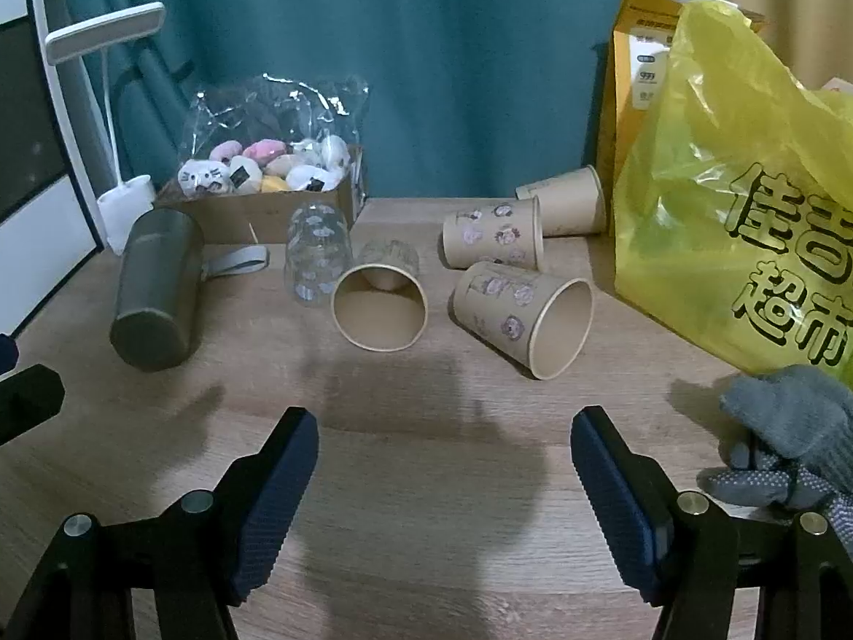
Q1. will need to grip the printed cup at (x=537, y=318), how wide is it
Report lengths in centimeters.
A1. Roughly 6.0 cm

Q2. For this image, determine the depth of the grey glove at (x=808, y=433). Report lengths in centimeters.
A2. Roughly 18.5 cm

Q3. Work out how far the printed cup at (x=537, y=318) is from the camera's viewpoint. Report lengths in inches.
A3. Roughly 10.8 in

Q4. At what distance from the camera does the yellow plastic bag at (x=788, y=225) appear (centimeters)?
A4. Roughly 26.2 cm

